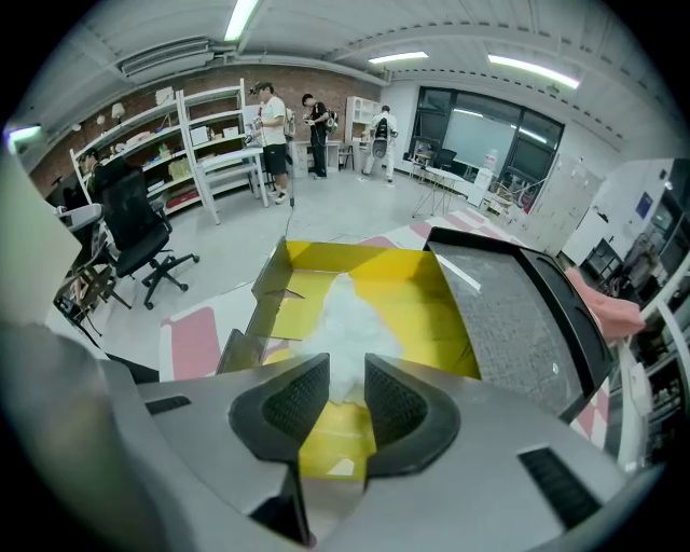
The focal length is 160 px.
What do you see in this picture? A gripper is held over an open yellow box with a white, translucent item in it, in a workshop-like room where three people stand near shelves in the background.
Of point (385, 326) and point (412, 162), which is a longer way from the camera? Point (412, 162) is farther.
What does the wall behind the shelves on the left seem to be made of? It seems to be made of brick.
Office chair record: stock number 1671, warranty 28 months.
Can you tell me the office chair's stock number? It's 1671.
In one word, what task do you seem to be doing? Packing
